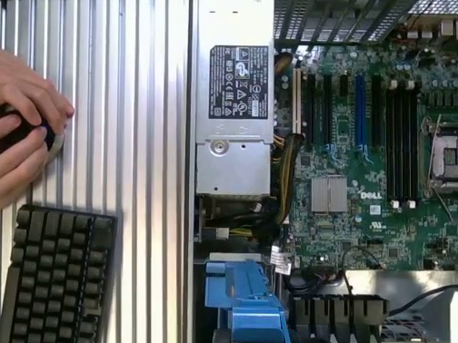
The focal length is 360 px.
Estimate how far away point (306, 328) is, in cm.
36.4
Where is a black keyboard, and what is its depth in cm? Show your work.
Location: (63, 248)
Endpoints: (2, 309), (98, 324)
Size in pixels = √((98 - 2)² + (324 - 309)²) = 97 px
Physical size ≈ 11.6 cm
Depth = focal length · physical size / size in pixels = 360 · 11.6 / 97 = 43.1 cm
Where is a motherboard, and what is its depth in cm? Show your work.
Location: (408, 122)
Endpoints: (396, 40), (396, 269)
Size in pixels = 269 - 40 = 229 px
Physical size ≈ 28.7 cm
Depth = focal length · physical size / size in pixels = 360 · 28.7 / 229 = 45.1 cm
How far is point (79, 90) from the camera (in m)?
0.474
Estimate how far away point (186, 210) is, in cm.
29.6
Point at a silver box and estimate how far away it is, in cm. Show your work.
Location: (233, 12)
Endpoints: (193, 88), (273, 88)
Size in pixels = 273 - 193 = 80 px
Physical size ≈ 6.8 cm
Depth = focal length · physical size / size in pixels = 360 · 6.8 / 80 = 30.6 cm
